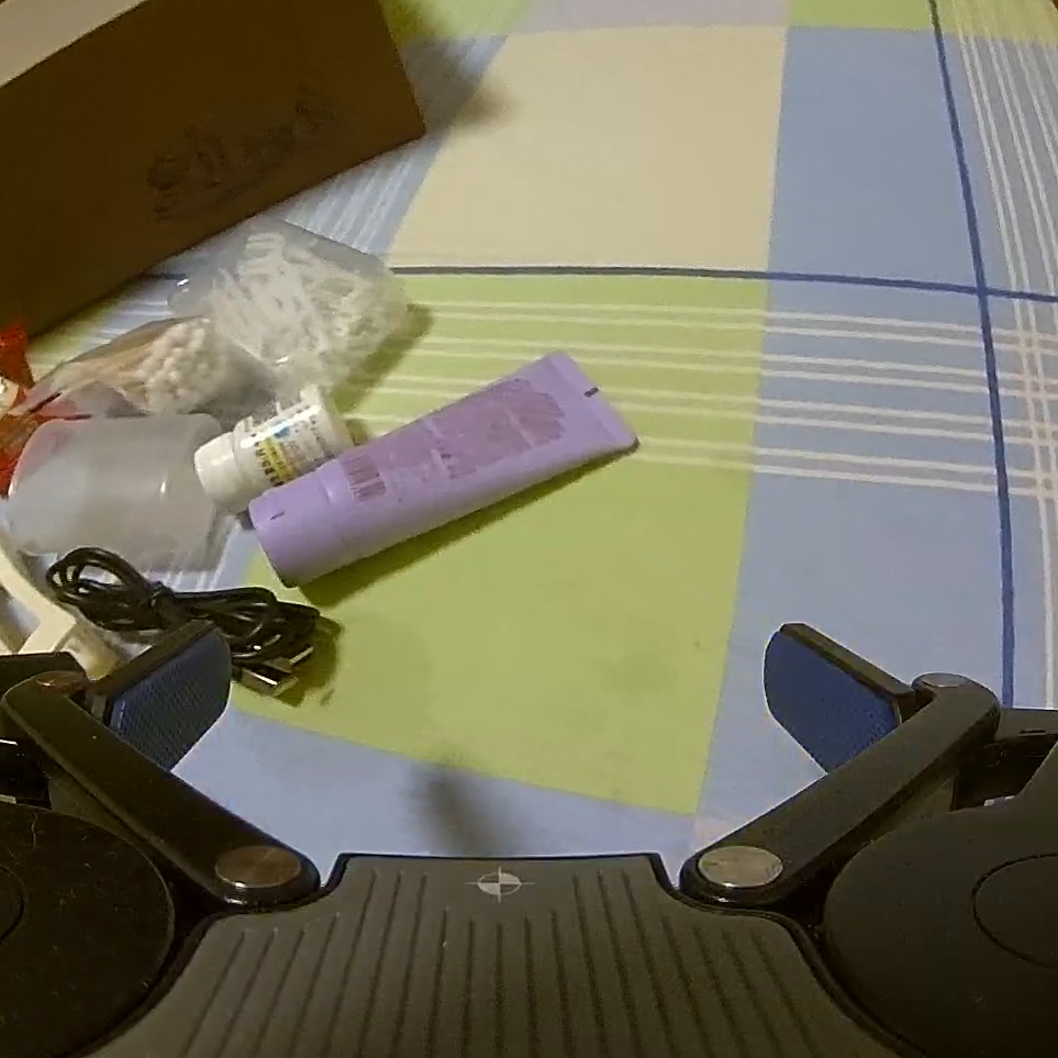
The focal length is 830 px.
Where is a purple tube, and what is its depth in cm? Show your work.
Pixel: (539, 423)
Opposite edges: (257, 539), (601, 396)
Span in pixels = √((601 - 257)² + (539 - 396)²) = 373 px
Real span ≈ 11.2 cm
Depth = focal length × real span / span in pixels = 830 × 11.2 / 373 = 24.9 cm
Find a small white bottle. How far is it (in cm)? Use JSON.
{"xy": [265, 453], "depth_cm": 24.9}
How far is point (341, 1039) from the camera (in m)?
0.040
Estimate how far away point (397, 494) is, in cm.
22.9
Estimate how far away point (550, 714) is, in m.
0.204
